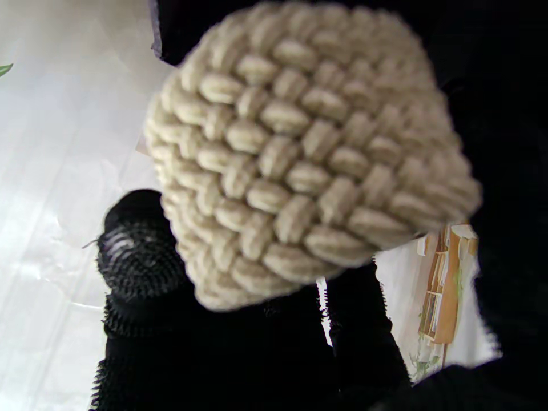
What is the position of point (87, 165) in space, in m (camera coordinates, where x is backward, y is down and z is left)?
(-0.408, -0.050, 0.235)

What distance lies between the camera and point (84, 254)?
411 mm

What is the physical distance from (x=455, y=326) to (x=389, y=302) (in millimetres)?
421

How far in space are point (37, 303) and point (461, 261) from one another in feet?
3.63

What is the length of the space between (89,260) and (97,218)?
5.4cm

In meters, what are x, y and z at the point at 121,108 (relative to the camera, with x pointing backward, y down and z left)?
(-0.427, -0.128, 0.201)

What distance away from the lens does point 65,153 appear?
1.305 feet

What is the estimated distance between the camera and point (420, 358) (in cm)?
81.5

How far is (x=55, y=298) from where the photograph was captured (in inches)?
15.70

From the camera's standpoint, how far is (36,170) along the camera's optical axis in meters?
0.38

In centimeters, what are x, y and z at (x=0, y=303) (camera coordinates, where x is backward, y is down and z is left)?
(-37.4, 11.3, 31.5)

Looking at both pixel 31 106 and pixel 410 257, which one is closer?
pixel 31 106

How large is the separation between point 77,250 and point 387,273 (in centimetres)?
60.7

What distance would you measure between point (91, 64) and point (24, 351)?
0.36 metres

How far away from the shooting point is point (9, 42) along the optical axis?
37.7 centimetres

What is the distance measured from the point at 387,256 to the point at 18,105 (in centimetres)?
69.4

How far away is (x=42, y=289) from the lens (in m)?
0.39

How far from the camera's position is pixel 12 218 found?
376 millimetres

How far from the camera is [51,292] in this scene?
1.302 feet

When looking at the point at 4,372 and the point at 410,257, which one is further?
the point at 410,257

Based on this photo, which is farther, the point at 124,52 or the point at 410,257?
the point at 410,257
